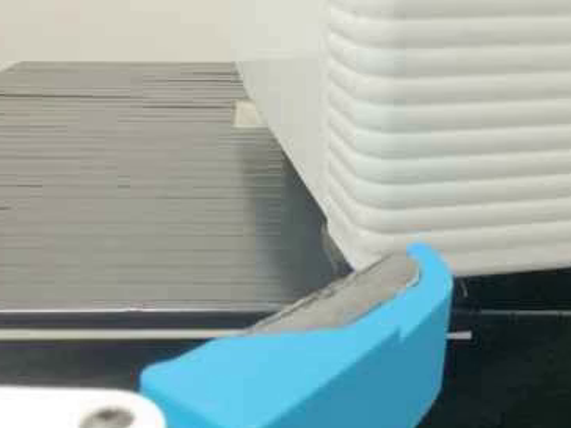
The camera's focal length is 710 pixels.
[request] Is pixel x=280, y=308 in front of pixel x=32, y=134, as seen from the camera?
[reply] Yep
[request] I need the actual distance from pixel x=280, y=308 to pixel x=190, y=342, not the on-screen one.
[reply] 3.8 cm
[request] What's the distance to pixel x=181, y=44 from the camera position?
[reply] 85.9 cm
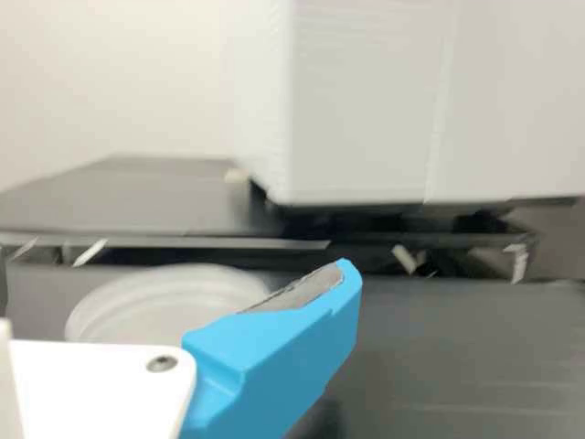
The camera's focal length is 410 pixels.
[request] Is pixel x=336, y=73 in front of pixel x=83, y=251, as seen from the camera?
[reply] Yep
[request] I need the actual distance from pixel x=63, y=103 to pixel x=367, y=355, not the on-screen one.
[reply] 97.9 cm
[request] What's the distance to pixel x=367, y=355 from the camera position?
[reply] 19.9 cm
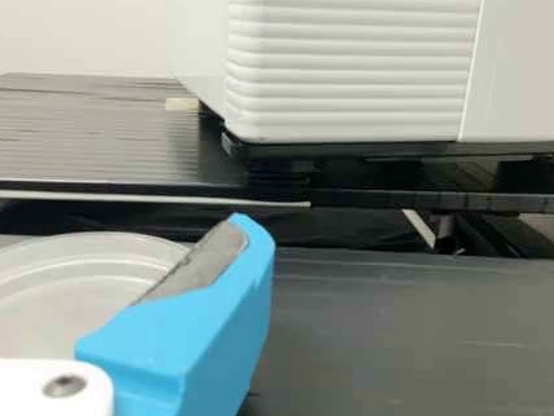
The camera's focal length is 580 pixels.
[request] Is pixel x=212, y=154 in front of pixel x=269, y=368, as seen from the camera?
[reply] Nope
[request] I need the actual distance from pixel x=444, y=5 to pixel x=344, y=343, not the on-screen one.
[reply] 19.2 cm
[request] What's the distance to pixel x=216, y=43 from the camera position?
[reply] 36.1 cm
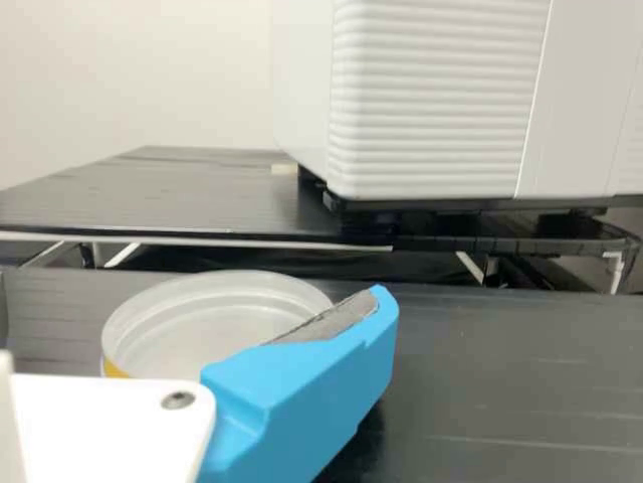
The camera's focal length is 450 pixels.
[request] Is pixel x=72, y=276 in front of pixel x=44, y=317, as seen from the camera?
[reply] Nope
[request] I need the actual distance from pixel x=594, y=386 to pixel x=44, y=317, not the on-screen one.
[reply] 24.9 cm
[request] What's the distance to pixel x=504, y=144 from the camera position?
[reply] 30.6 cm
